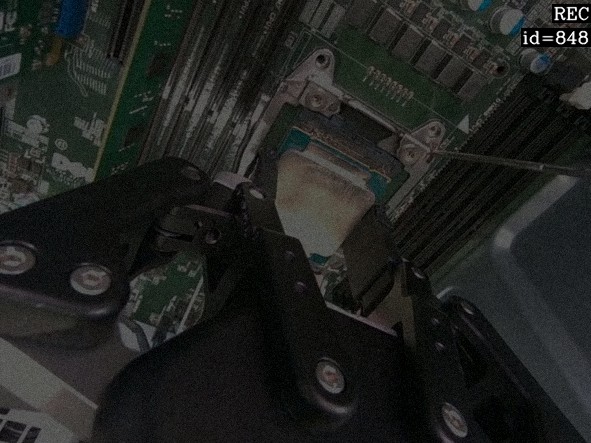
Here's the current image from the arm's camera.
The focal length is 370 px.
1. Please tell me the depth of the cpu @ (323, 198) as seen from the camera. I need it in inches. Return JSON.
{"value_in": 5.7}
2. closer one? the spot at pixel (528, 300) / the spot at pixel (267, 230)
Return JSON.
{"value": "spot at pixel (267, 230)"}
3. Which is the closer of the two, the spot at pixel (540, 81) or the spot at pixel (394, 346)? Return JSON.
{"value": "spot at pixel (394, 346)"}
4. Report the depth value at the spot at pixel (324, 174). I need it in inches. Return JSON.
{"value_in": 5.5}
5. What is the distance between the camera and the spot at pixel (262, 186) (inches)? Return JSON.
{"value_in": 4.8}
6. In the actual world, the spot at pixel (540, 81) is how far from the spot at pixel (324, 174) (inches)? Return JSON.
{"value_in": 3.5}
